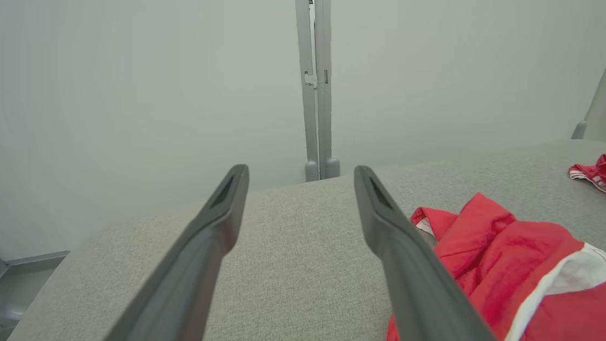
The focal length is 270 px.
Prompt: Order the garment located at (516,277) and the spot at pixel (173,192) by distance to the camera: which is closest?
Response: the garment located at (516,277)

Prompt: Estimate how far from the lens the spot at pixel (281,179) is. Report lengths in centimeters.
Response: approximately 81.2 cm

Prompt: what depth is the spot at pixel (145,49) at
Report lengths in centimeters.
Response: approximately 56.5 cm

